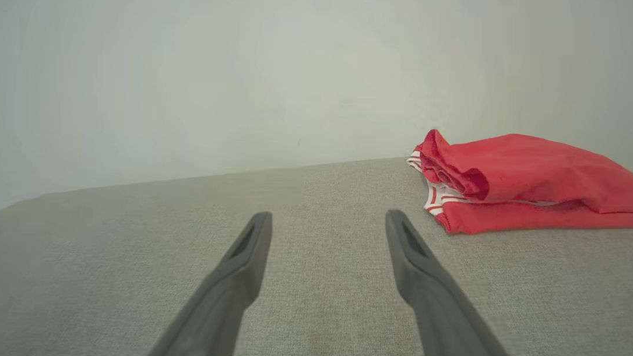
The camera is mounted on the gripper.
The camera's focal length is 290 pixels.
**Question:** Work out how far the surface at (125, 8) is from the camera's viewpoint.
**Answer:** It's roughly 22.3 inches from the lens.

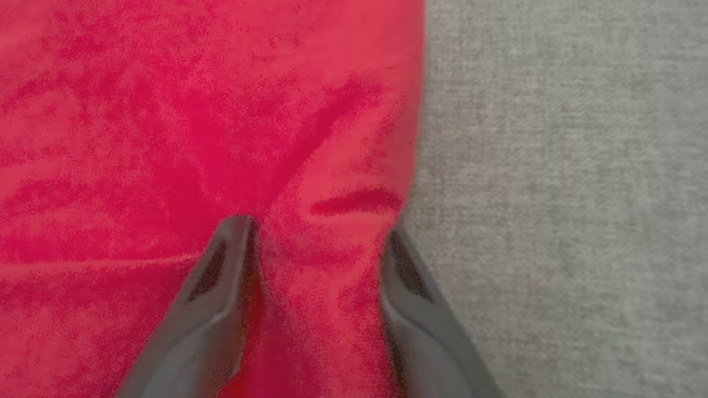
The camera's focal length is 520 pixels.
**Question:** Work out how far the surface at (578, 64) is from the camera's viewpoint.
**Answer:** It's roughly 4.5 inches from the lens.

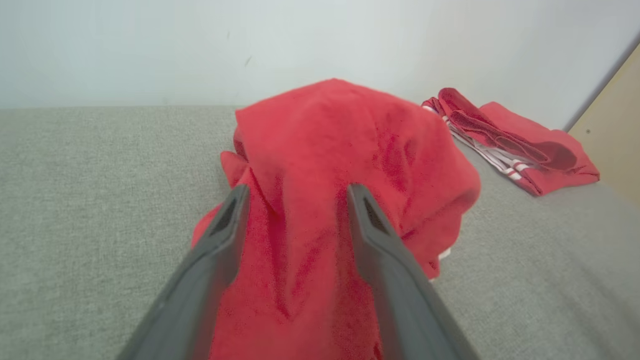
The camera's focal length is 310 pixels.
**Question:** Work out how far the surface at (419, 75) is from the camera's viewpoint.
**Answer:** It's roughly 26.0 inches from the lens.

